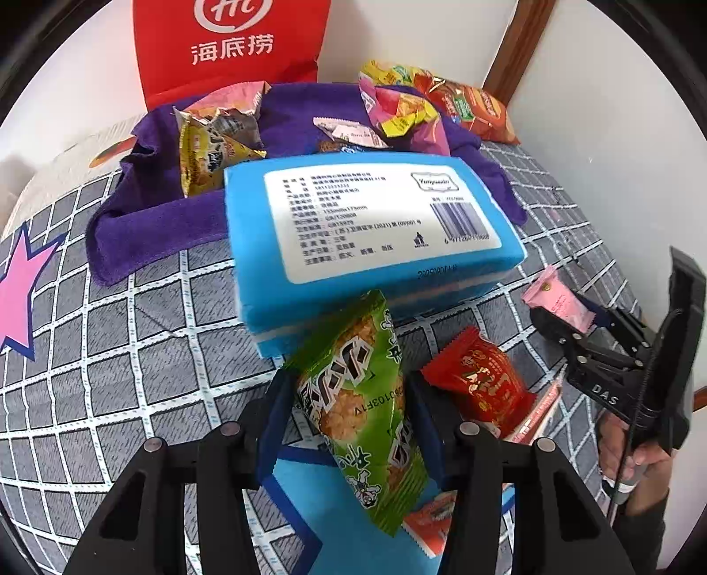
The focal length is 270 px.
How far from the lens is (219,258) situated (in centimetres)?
15.5

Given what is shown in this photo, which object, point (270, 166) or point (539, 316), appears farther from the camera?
point (539, 316)

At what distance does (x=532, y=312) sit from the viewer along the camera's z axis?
182 mm

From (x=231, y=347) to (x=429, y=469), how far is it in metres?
0.11

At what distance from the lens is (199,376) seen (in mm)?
122

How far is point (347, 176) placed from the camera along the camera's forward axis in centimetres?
12.2

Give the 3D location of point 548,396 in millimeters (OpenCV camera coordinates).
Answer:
(103, 46, 107)

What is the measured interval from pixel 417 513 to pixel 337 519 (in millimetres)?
40

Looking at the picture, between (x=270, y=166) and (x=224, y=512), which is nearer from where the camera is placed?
(x=224, y=512)

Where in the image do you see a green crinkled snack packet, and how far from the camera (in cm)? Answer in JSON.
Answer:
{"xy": [363, 412], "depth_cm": 8.9}

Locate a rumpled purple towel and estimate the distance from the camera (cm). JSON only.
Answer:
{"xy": [146, 212], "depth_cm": 12.0}

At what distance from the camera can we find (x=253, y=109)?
0.19 meters

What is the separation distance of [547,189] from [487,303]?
0.994 ft

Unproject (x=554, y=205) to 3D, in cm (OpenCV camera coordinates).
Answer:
(29.6, -14.6, 28.7)

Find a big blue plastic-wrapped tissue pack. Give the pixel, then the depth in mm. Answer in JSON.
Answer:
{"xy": [371, 230], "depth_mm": 110}

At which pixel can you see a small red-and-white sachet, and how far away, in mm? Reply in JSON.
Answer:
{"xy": [431, 522], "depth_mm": 99}

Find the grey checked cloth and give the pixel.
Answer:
(111, 354)

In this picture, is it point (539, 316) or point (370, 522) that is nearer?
point (370, 522)

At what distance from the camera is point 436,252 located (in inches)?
4.47

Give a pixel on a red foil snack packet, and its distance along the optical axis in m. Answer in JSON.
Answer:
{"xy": [482, 381], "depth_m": 0.127}

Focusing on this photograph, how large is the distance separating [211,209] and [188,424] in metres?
0.12

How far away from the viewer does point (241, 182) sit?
10.9 cm

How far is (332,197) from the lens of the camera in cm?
11.4
